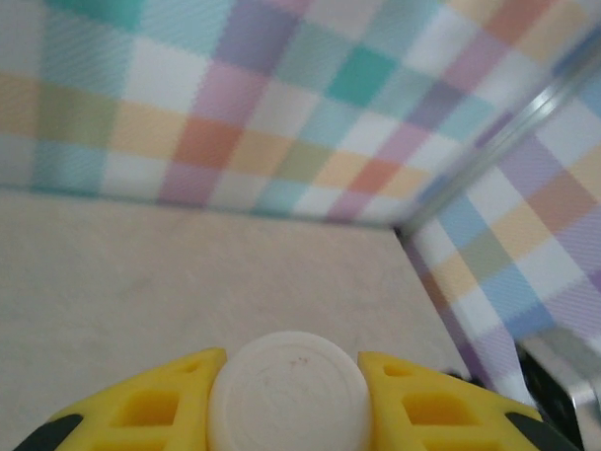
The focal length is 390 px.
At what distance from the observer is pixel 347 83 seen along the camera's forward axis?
0.571 m

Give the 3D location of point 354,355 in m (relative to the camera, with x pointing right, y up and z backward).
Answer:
(0.088, -0.211, -0.629)

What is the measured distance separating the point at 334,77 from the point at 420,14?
13.7 centimetres

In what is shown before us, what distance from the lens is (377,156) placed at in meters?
0.729

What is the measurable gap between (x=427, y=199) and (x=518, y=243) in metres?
0.217

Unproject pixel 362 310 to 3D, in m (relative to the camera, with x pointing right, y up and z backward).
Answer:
(0.112, -0.154, -0.705)

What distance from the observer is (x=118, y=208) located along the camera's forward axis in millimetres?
575

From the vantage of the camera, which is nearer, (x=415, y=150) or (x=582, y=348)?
(x=582, y=348)

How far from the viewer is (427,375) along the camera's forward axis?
74mm

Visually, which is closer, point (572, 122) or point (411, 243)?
point (572, 122)

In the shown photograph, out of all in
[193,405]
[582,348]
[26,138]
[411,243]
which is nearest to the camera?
[193,405]

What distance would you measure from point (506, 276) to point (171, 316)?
2.112 feet

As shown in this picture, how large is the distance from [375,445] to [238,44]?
19.38 inches

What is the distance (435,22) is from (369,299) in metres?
0.467

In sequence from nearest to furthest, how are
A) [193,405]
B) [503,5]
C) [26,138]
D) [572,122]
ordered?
[193,405] < [26,138] < [503,5] < [572,122]

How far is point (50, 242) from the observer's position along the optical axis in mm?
489

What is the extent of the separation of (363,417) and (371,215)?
83.9 centimetres

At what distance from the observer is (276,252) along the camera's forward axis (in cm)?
68.7

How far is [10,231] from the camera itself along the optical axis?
0.471 metres

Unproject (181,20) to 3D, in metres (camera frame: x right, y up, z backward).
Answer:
(-0.133, 0.229, -0.426)

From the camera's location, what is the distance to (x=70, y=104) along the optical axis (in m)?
0.461

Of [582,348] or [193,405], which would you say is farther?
[582,348]

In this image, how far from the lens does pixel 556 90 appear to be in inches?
27.87
